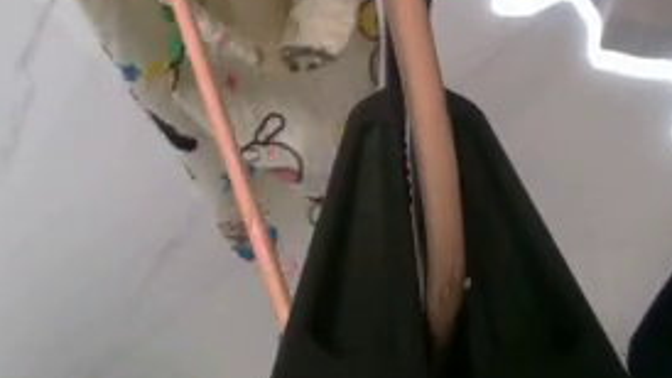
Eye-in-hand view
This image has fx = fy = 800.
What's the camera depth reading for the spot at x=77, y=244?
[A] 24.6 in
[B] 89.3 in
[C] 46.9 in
C
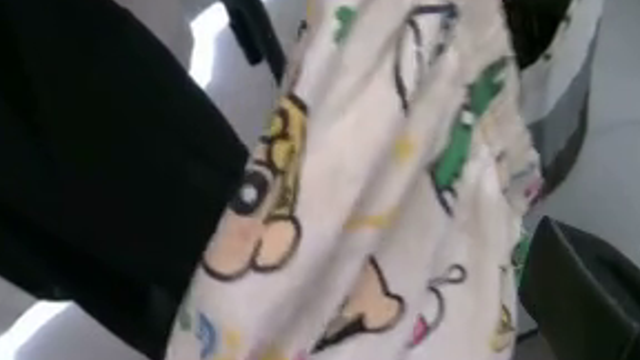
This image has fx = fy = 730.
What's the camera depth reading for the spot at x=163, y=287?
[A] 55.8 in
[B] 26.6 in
B
